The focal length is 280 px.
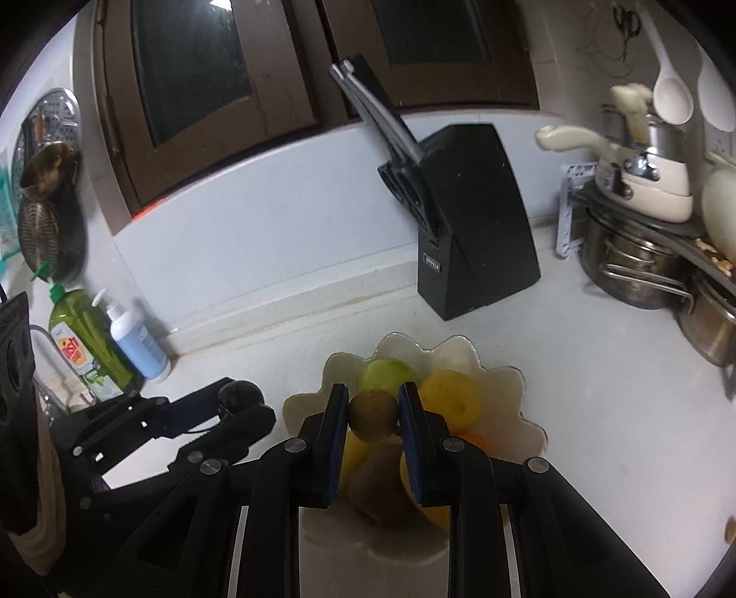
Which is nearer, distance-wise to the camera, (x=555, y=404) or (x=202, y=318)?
(x=555, y=404)

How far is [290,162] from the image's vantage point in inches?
12.28

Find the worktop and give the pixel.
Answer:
(612, 414)

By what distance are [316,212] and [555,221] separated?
1.373 feet

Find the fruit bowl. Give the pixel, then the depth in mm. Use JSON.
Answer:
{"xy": [514, 405], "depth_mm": 186}

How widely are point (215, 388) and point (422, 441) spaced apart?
0.117 metres

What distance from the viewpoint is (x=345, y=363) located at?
0.837ft

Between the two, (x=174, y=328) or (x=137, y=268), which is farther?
(x=174, y=328)

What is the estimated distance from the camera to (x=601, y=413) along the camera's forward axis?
197mm

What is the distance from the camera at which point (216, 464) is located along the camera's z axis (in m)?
0.065

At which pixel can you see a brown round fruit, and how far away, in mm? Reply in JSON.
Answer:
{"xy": [372, 415], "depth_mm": 109}

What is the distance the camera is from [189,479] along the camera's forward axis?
5.7cm

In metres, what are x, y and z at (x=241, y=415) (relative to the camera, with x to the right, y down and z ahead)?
(-0.062, 0.047, 0.119)

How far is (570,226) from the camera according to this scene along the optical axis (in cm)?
35.9

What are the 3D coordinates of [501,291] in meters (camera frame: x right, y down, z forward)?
(0.175, -0.034, 0.354)

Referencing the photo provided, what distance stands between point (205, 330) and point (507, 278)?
468 millimetres

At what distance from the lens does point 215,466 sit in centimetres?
6.4

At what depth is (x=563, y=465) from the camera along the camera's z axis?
0.580ft

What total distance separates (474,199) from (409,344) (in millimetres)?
165
